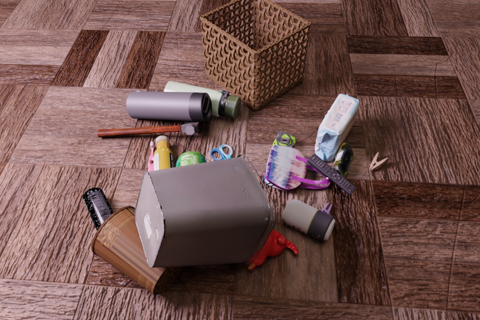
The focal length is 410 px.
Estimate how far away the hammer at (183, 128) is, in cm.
116.6
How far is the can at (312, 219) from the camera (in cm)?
96.3
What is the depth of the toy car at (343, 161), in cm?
108.6
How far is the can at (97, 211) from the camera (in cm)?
99.9
